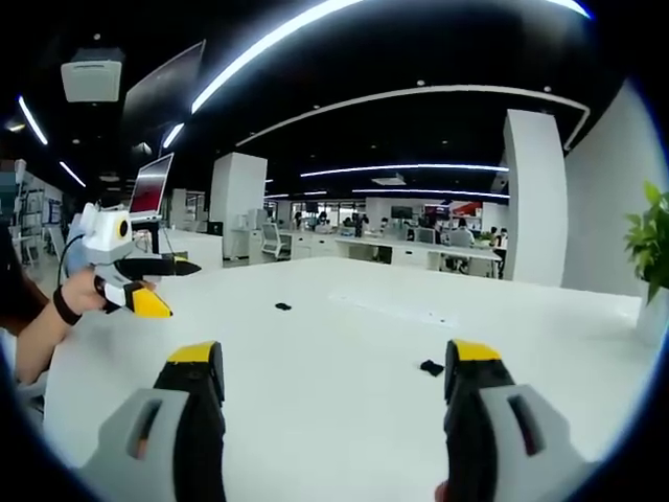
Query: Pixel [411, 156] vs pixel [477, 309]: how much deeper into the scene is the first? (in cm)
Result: about 386 cm
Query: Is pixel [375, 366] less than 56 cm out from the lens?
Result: yes
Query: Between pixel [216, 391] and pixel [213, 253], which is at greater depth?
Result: pixel [213, 253]
